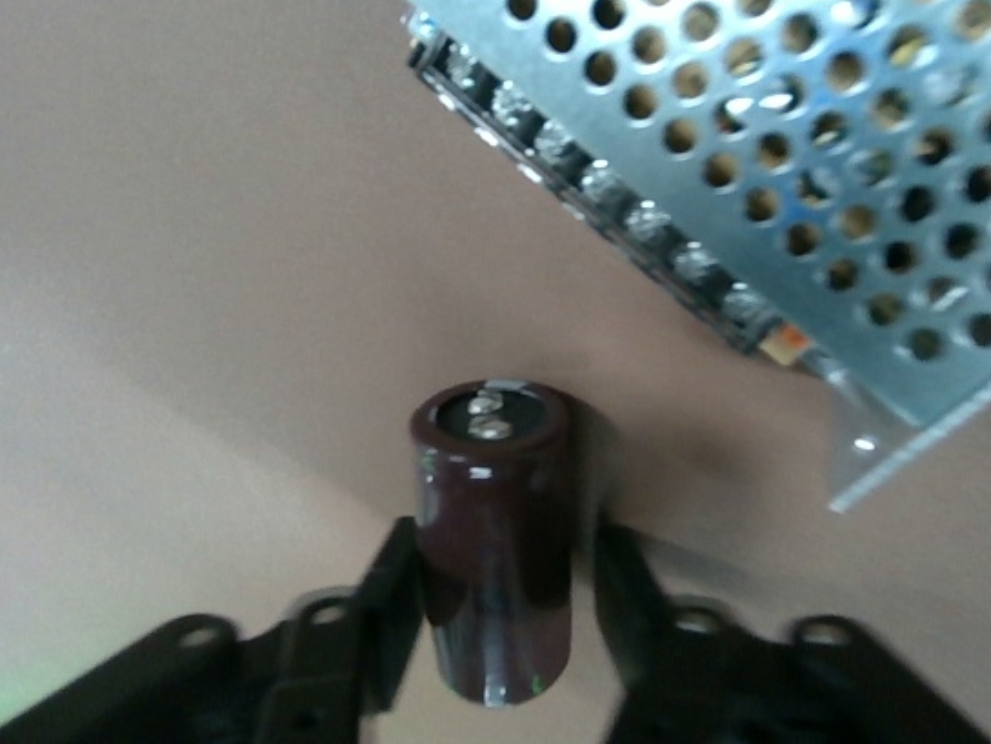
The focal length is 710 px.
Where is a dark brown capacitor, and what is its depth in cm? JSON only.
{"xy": [493, 542], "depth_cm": 12.8}
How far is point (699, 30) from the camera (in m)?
0.079
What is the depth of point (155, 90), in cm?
15.5
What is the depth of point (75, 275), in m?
0.185
